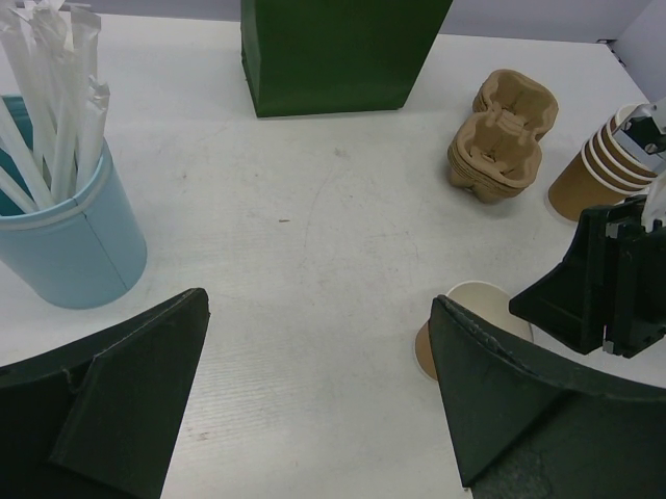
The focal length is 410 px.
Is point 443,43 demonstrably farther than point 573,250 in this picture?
Yes

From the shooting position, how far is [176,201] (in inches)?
17.62

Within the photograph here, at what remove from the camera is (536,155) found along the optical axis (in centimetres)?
50.5

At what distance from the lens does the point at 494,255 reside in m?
0.500

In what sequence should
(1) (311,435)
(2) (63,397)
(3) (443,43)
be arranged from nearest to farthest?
1. (2) (63,397)
2. (1) (311,435)
3. (3) (443,43)

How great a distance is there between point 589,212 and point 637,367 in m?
0.322

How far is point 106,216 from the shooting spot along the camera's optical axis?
298mm

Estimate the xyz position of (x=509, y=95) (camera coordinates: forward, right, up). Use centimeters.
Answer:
(58.6, 25.8, 23.0)

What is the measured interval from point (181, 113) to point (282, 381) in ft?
1.138

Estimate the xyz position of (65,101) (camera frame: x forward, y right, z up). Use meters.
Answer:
(0.263, -0.173, 0.100)

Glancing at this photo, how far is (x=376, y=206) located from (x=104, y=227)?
0.300m

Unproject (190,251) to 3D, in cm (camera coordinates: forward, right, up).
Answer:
(42.4, -14.5, 0.3)

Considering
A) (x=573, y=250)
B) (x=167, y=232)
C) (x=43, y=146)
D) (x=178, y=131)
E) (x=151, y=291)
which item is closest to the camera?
(x=573, y=250)

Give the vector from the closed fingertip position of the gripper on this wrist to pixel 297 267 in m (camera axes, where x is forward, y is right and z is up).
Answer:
(0.290, -0.031, 0.003)

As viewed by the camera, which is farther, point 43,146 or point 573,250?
point 43,146

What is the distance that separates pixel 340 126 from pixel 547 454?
523 mm

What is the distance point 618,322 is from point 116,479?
0.923 ft

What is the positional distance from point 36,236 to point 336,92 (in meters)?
0.377

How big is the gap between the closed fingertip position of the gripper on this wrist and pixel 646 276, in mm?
214

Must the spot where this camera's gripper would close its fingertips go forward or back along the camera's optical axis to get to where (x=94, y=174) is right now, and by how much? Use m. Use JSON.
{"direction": "forward", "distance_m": 0.122}

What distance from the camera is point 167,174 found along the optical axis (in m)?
0.461

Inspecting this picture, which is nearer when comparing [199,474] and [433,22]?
[199,474]

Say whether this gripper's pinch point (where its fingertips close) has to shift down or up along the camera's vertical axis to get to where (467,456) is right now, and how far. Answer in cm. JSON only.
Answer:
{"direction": "down", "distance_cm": 3.5}

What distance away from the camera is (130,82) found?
51.3 centimetres

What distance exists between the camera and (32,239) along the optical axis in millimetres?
265

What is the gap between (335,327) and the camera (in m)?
0.417

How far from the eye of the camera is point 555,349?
0.454 meters
